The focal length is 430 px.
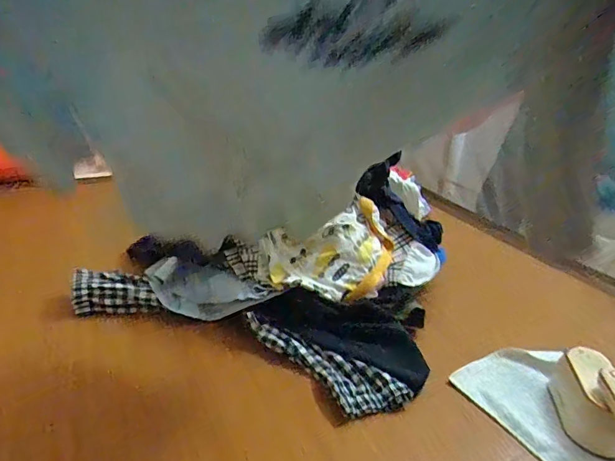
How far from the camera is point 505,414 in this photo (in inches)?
22.92

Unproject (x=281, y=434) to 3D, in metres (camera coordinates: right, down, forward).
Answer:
(-0.032, 0.254, 0.536)

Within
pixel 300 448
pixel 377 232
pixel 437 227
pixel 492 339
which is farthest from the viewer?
pixel 492 339

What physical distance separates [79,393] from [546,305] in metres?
1.024

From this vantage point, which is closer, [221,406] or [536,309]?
[221,406]

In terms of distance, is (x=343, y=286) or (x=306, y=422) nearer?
(x=306, y=422)

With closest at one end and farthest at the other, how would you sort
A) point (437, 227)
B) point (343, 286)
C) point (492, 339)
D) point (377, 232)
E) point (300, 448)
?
point (300, 448) → point (343, 286) → point (377, 232) → point (437, 227) → point (492, 339)

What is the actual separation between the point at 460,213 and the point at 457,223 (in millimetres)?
43

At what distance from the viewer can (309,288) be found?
26.93 inches

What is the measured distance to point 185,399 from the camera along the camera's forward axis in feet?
1.911

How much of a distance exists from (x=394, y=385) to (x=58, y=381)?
472mm

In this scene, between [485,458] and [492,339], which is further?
[492,339]

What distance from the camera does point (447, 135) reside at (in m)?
1.528

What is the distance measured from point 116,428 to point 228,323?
22.9 cm

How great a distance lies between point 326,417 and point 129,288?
0.397m

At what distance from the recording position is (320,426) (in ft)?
1.812

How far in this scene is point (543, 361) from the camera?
667 mm

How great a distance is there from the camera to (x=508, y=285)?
1150 millimetres

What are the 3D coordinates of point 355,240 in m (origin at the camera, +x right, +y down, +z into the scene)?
(0.081, 0.016, 0.727)

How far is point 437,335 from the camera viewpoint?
54.58 inches

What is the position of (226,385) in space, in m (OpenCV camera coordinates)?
(-0.113, 0.217, 0.602)

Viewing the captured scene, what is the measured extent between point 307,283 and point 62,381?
37.7cm

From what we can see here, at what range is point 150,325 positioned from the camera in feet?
2.384
